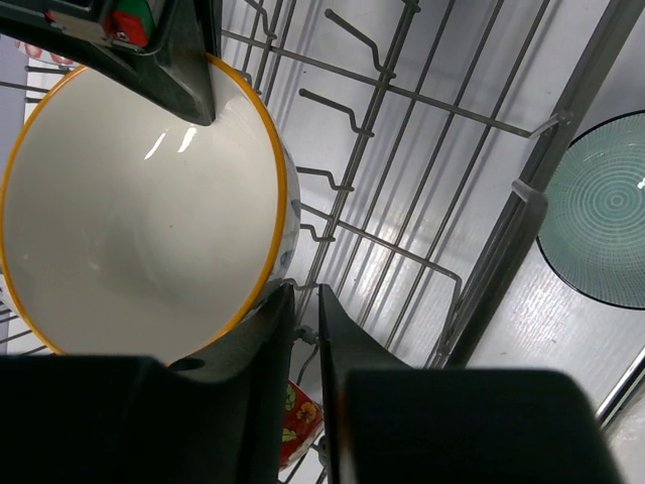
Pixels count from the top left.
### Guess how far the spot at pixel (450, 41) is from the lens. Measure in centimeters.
Its depth is about 28.5 cm.

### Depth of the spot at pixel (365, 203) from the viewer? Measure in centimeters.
Roughly 33.6 cm.

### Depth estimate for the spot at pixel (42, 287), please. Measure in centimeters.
It's roughly 14.9 cm from the lens.

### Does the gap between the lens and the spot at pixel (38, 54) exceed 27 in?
no

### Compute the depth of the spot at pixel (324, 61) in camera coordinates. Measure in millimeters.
327 mm or so.

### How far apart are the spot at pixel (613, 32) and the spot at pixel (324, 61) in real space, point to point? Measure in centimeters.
roughly 22.6 cm

